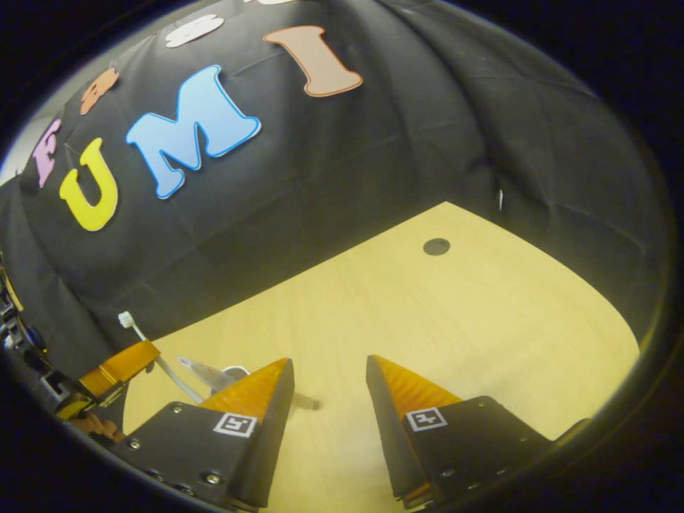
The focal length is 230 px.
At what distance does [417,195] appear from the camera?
587 mm

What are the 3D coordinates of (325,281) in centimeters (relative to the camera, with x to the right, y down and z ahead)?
(-3.3, 5.8, 47.5)

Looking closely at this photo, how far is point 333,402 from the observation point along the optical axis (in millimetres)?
233

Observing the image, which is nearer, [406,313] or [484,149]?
[406,313]

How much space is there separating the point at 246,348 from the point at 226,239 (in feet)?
1.044

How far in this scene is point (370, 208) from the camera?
1.891 ft

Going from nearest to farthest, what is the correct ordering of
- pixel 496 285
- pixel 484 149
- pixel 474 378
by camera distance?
pixel 474 378 → pixel 496 285 → pixel 484 149

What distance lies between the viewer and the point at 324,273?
1.651ft

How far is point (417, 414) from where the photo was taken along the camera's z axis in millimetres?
68

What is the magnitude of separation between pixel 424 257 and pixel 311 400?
0.335 metres

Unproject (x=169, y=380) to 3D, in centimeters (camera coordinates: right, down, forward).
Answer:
(-35.4, 28.7, 32.0)

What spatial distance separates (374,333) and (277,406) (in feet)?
0.818

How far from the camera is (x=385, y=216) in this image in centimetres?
59.7

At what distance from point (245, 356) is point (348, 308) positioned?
0.207 m

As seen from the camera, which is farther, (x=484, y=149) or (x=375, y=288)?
(x=484, y=149)

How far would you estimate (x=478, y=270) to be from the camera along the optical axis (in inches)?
13.46

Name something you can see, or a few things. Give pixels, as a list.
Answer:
- toothpaste tube (199, 368)

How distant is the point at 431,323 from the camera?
11.63 inches
